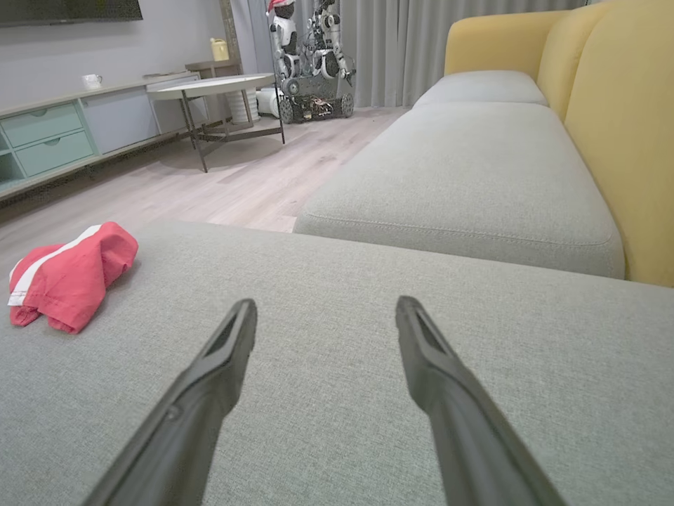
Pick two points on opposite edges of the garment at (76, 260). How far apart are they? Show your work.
True span ≈ 15.4 cm
Edges: (29, 323), (105, 223)
Span in pixels = √((105 - 29)² + (323 - 223)²) = 126 px
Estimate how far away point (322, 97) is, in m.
3.197
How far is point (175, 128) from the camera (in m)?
2.573
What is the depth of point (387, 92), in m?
3.482
